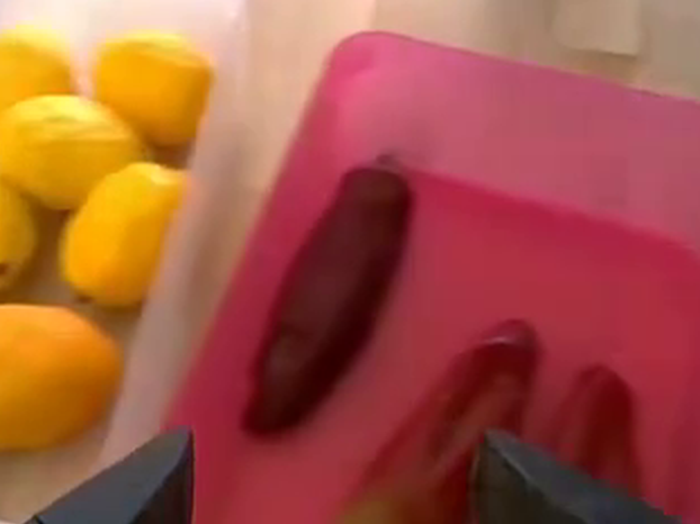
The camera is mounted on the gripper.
Input: Is it false that the yellow lemon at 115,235 sits right of the photo's centre? Format: JSON
Output: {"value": "yes"}
Input: Is it false that the yellow lemon sits right of the photo's centre? Format: JSON
Output: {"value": "yes"}
Input: Which way should the pink-red plastic tray at 611,217 slide to get farther from the centre of the photo, right or left? Format: JSON
Output: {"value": "right"}
